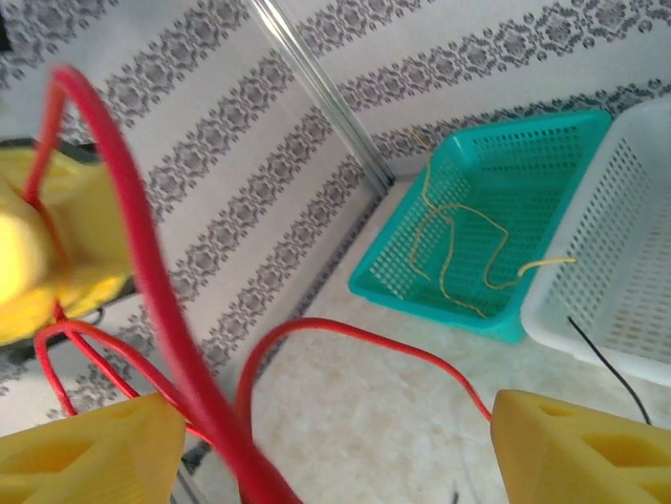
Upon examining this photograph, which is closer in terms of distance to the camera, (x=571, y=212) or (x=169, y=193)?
(x=571, y=212)

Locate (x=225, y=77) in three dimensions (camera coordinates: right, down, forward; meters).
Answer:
(-0.199, -0.324, 0.743)

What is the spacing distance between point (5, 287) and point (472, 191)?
0.717 meters

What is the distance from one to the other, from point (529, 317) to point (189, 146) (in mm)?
601

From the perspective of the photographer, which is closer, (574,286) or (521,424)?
(521,424)

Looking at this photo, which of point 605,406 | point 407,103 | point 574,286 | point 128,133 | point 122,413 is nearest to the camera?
point 122,413

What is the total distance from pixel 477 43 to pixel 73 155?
62.7cm

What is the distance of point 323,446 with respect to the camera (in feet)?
1.907

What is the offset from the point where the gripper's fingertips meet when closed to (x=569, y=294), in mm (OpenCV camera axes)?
(248, 5, 342)

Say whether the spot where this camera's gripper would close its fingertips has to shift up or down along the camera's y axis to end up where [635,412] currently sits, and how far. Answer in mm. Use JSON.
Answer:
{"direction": "down", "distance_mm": 114}

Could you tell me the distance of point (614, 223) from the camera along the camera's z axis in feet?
1.577

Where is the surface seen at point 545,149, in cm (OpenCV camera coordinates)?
(31.3, -15.9, 61.1)

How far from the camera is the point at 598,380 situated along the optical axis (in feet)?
1.401

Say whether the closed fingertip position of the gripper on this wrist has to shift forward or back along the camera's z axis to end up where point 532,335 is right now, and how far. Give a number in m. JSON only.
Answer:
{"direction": "forward", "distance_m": 0.296}

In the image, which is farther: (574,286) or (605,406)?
(574,286)

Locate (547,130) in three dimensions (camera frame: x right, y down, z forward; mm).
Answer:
(306, -181, 590)

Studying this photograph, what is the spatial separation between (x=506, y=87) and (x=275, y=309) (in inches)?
23.01

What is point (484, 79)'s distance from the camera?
2.120ft

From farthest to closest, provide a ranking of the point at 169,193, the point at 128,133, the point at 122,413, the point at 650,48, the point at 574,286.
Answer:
1. the point at 169,193
2. the point at 128,133
3. the point at 650,48
4. the point at 574,286
5. the point at 122,413

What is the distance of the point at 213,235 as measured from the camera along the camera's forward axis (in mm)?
761

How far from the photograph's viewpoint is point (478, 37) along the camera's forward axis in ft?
1.962

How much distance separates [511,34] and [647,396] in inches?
18.90

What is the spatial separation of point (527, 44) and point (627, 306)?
37.1cm

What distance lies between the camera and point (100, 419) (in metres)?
0.076

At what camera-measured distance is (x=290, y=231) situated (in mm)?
865

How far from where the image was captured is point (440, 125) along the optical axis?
77.5cm

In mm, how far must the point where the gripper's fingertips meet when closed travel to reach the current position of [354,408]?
531
